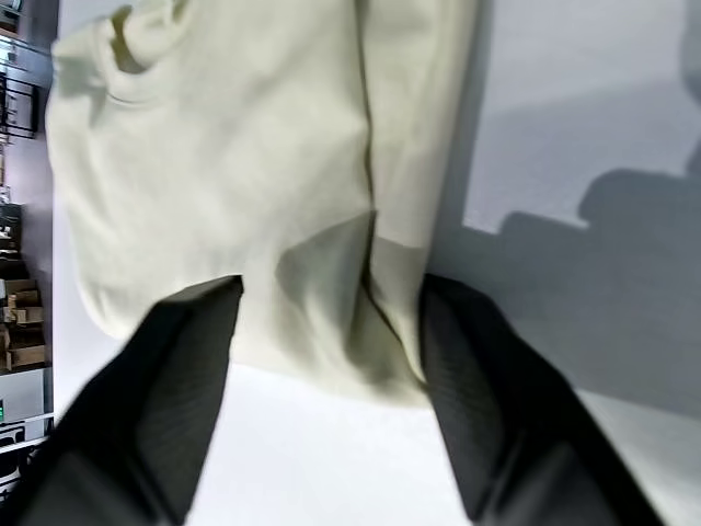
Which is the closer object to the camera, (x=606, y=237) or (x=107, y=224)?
(x=606, y=237)

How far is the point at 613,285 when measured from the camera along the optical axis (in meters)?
0.071

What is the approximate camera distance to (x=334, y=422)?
0.116 meters

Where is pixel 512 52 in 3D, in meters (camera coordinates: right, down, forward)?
(0.037, -0.052, 0.077)

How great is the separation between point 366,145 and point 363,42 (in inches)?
1.03

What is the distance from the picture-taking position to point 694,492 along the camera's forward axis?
66 millimetres

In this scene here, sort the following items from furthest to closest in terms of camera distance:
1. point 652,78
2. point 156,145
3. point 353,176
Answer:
point 156,145, point 353,176, point 652,78

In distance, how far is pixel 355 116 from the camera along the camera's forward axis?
0.089 m

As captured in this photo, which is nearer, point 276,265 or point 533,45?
point 533,45

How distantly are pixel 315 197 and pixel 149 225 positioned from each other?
0.136 metres

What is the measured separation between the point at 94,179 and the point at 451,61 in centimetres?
23.6

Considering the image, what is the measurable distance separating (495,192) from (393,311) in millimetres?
39

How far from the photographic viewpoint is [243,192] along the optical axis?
12.4 centimetres

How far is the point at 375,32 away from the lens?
0.086 meters

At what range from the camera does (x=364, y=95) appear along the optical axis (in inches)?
3.46

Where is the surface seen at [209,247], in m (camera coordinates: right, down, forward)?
(-0.063, -0.013, 0.147)

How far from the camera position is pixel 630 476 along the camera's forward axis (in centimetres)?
4.4

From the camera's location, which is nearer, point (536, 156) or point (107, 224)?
point (536, 156)

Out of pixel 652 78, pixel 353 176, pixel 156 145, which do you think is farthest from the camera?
pixel 156 145

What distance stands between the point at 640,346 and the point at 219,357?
0.307 ft

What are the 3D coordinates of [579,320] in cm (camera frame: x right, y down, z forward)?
(5.1, 1.0, 7.4)

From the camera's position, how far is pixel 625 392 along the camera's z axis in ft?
0.234
